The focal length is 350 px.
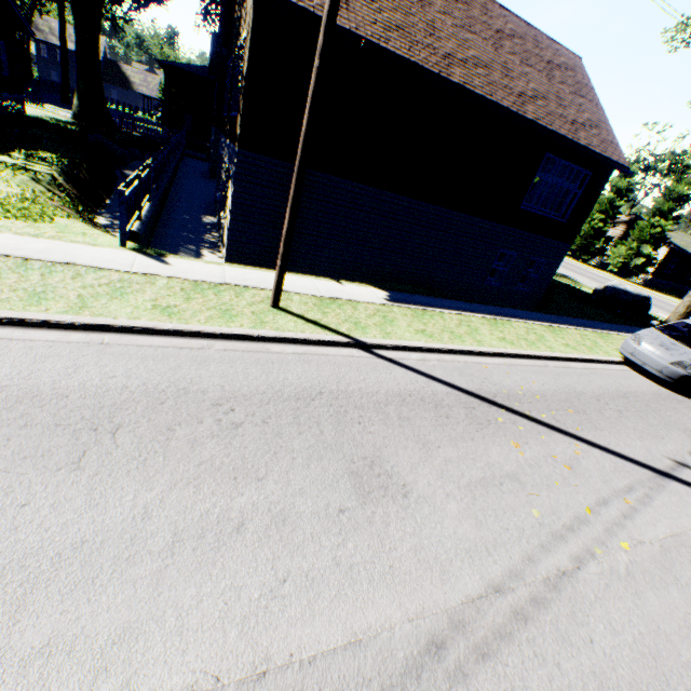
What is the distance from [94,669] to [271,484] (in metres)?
1.73

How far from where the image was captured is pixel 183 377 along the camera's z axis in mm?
4625

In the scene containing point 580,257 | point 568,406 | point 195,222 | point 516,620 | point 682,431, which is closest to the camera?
point 516,620

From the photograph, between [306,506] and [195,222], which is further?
[195,222]

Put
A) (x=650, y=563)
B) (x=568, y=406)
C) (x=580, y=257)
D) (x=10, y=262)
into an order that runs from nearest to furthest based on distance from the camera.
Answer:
(x=650, y=563) < (x=10, y=262) < (x=568, y=406) < (x=580, y=257)

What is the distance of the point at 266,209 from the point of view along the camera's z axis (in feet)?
36.2

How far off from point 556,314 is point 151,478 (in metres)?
14.7

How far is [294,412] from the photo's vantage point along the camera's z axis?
4.61 metres

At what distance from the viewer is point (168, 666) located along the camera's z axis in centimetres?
220

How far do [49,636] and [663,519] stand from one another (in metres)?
6.77

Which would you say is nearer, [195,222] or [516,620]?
[516,620]

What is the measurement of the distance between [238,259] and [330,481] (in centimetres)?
953

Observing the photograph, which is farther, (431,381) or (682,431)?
(682,431)

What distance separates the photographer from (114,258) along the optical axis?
7.01m

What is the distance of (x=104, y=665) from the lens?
83.5 inches

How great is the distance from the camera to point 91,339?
189 inches

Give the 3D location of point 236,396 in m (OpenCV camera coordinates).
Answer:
(-1.44, 0.68, 4.58)

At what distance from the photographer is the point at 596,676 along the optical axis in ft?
9.25

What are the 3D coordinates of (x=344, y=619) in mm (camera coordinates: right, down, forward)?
(-4, 2131, 2689)

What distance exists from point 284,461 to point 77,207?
11.9 meters

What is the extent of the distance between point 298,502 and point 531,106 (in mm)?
15476

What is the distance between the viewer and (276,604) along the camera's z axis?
2.65 metres

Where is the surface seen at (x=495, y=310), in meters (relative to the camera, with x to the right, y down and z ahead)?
(5.03, -1.18, 11.62)
